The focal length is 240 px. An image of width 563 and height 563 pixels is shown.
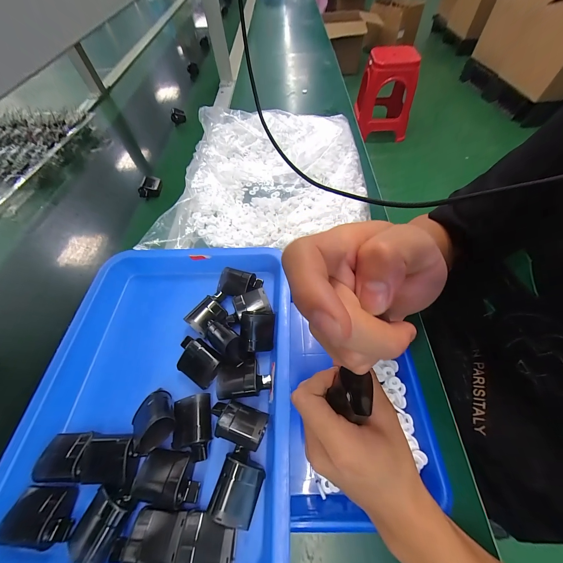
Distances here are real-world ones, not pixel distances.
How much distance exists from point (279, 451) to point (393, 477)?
95 millimetres

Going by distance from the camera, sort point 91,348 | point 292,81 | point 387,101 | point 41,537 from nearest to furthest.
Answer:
point 41,537, point 91,348, point 292,81, point 387,101

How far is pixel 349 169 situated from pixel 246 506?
0.503m

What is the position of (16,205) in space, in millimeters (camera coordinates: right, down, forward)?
(-556, -159, 498)

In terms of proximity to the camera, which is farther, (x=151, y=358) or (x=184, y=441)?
(x=151, y=358)

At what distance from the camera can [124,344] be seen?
12.72 inches

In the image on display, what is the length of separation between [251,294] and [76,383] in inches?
9.22

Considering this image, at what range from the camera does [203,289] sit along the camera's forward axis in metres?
0.350

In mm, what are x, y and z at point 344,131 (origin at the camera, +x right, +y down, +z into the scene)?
(134, -316, 501)

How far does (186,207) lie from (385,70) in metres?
1.934

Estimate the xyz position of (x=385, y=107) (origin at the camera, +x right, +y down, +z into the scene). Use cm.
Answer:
(88.2, -147.1, 201.2)

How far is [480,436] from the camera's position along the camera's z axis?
25.0 cm

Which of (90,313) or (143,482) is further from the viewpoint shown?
(90,313)

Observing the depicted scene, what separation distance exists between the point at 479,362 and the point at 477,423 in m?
0.073

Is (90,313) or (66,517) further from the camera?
(90,313)

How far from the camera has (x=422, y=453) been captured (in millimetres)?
229

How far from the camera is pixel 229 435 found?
211mm

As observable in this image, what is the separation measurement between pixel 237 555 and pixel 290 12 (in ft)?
8.193

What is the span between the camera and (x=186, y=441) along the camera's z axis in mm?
215

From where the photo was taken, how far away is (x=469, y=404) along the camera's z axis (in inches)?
10.81

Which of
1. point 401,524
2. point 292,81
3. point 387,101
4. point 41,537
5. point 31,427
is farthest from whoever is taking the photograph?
point 387,101

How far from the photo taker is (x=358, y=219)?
41.2 cm

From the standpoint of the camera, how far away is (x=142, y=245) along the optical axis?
0.369m
